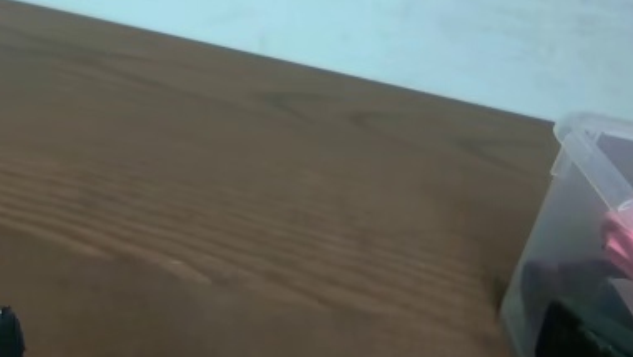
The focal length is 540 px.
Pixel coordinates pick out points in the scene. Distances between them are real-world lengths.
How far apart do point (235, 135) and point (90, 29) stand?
0.242 m

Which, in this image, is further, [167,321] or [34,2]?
[34,2]

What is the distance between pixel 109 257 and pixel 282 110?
244mm

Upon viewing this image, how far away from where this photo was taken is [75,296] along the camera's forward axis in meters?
0.290

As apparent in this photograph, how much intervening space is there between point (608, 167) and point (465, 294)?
145 mm

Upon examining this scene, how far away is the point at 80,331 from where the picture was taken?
0.898 ft

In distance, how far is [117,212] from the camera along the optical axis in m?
0.349

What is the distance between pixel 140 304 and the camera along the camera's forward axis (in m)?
0.296

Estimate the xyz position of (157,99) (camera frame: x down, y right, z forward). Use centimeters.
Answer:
(-7.2, -14.5, 47.9)

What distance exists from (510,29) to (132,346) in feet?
1.555

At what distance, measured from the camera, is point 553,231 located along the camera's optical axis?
1.021 ft

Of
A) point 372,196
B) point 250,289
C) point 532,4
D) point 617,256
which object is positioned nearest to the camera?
point 617,256

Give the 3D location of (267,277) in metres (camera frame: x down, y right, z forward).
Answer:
(0.061, -0.031, 0.337)

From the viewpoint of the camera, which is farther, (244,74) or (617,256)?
(244,74)

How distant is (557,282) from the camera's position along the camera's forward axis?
304 millimetres

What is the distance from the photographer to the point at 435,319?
0.346 meters

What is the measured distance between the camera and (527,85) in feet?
1.954

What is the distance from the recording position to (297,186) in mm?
422

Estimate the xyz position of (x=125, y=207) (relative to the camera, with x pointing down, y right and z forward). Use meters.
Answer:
(0.020, -0.128, 0.356)

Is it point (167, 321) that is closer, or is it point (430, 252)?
point (167, 321)

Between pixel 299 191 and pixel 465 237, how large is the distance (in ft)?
0.424

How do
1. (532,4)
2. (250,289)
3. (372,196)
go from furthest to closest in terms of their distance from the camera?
(532,4)
(372,196)
(250,289)

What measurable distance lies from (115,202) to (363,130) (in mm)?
249
